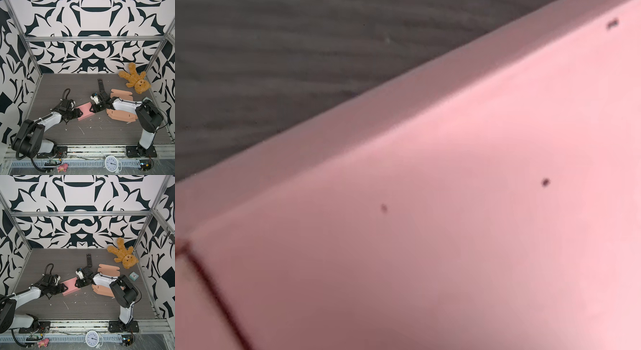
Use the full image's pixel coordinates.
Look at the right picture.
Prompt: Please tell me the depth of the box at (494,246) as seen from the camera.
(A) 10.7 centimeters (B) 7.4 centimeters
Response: B

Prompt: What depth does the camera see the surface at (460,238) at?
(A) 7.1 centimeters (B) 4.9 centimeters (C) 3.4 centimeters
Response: A

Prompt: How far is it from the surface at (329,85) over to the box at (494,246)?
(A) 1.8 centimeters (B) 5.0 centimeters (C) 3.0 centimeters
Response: B

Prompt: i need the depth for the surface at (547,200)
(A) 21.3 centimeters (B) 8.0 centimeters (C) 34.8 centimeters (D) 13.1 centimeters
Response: B

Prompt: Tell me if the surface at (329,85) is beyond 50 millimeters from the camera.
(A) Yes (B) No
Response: A

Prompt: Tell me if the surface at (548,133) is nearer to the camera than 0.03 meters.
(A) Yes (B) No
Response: B

